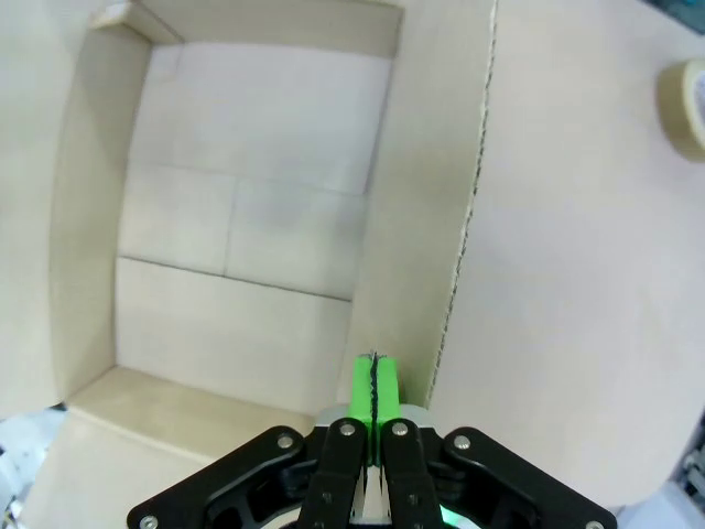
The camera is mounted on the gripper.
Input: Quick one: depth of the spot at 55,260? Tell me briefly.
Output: The camera is 0.267m from the spot at 55,260.
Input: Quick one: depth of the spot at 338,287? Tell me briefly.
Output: The camera is 0.353m from the spot at 338,287.
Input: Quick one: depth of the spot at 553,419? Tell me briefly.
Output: The camera is 0.363m from the spot at 553,419.
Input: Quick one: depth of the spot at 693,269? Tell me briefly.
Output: The camera is 0.325m from the spot at 693,269.
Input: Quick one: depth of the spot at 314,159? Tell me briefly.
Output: The camera is 0.335m from the spot at 314,159.
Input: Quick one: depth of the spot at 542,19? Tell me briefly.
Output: The camera is 0.295m from the spot at 542,19.
